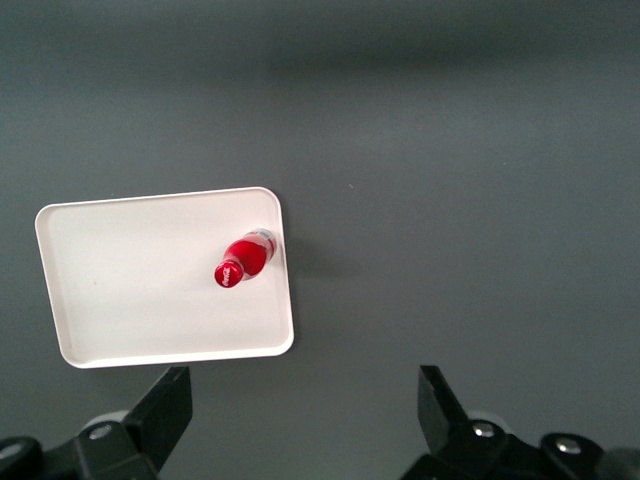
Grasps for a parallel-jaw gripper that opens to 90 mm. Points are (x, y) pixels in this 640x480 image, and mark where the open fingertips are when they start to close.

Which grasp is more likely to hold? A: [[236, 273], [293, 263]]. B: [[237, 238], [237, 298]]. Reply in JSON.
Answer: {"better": "B", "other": "finger_hits_object"}

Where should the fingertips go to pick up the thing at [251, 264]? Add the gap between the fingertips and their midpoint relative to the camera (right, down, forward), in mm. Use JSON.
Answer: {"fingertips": [[206, 281], [262, 280]], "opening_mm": 66, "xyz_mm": [-107, 48, 455]}

